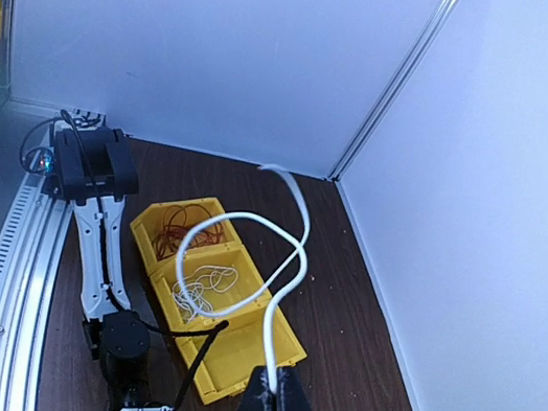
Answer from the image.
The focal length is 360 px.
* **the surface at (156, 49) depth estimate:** 75 centimeters
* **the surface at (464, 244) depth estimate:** 66 centimeters
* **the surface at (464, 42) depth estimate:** 71 centimeters
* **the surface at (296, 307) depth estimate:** 71 centimeters
